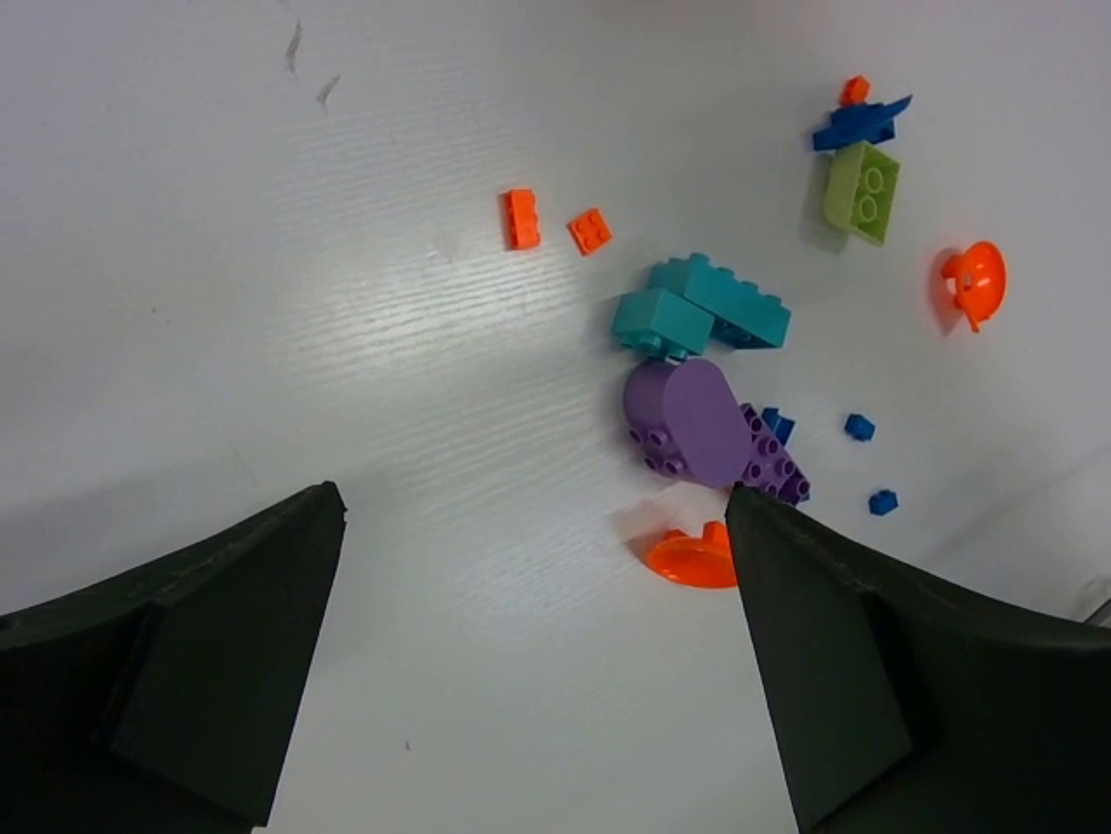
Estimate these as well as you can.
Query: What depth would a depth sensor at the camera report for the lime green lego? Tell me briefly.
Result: Close to 0.360 m.
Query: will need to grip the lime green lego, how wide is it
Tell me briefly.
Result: It measures about 0.036 m.
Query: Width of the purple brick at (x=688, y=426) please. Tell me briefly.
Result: Somewhere near 0.048 m.
